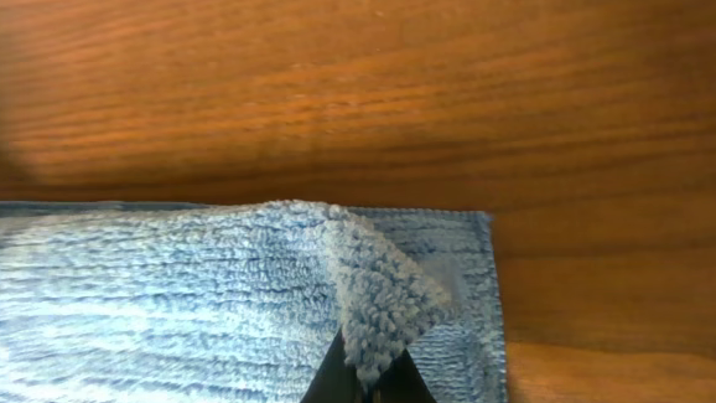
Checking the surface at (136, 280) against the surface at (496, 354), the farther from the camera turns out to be the surface at (136, 280).
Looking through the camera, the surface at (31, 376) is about 16.7cm away.
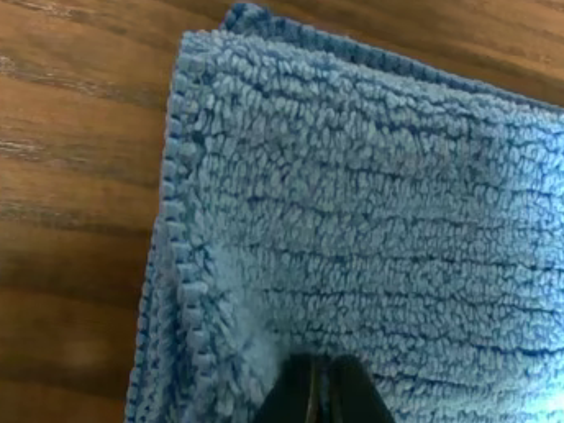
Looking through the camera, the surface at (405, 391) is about 9.9cm away.
